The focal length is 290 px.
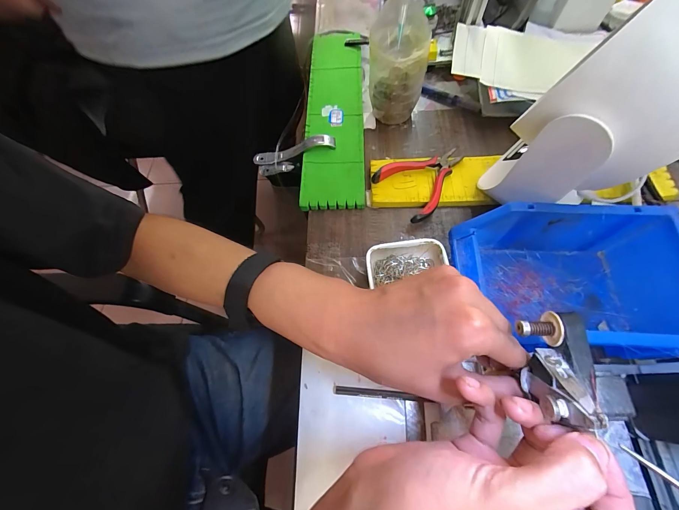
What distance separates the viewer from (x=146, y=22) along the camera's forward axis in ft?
1.298

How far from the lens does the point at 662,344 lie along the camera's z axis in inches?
8.39

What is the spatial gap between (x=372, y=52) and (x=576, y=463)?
1.411 feet

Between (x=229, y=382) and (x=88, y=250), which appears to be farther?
(x=229, y=382)

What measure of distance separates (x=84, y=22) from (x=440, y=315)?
1.883 feet

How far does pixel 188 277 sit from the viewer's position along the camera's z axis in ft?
0.838

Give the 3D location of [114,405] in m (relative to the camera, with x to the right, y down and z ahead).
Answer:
(-0.207, 0.139, 0.271)

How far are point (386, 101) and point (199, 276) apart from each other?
1.059 feet

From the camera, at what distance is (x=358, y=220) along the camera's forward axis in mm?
360

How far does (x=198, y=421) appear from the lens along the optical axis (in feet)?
1.232

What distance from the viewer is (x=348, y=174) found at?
1.249 feet

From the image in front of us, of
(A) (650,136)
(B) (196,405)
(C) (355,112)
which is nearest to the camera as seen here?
(A) (650,136)

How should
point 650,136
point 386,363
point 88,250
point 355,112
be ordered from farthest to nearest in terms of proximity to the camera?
point 355,112 → point 88,250 → point 650,136 → point 386,363

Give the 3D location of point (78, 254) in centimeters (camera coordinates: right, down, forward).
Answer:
(-22.3, 0.0, 25.1)

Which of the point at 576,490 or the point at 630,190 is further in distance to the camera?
the point at 630,190

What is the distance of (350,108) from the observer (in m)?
0.436

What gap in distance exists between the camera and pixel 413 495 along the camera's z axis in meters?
0.121

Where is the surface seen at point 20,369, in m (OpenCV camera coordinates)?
(-0.229, 0.082, 0.211)

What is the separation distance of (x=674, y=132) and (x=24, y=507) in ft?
1.684

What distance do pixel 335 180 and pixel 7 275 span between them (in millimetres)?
315

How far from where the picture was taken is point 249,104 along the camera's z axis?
64.4cm

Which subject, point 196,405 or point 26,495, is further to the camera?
point 196,405

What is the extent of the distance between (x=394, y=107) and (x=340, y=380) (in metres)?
0.343
